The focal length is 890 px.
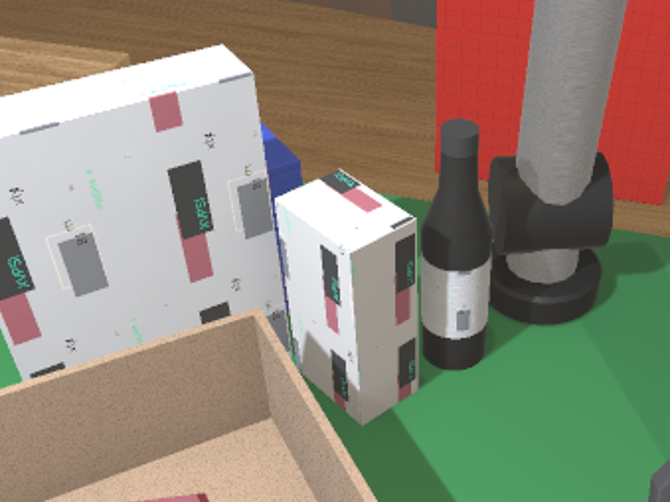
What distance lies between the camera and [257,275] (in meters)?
0.76

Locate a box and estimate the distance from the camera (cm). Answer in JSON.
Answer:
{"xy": [113, 206], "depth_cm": 66.7}

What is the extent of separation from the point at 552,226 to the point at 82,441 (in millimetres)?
429

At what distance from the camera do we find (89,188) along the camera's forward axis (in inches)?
25.66

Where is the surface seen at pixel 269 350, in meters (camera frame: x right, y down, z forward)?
(-0.049, 0.076, 0.685)

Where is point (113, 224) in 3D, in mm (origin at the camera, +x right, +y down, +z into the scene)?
(-157, -18, 675)

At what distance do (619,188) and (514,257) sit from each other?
60.81 inches

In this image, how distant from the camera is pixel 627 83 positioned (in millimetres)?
2106

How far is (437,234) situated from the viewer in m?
0.72

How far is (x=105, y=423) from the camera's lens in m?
0.70

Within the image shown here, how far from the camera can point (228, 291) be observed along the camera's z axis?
2.482 feet

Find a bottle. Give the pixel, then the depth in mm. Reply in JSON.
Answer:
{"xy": [455, 255], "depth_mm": 724}

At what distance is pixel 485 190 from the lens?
2.36 metres

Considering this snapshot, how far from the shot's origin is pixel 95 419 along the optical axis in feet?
2.27
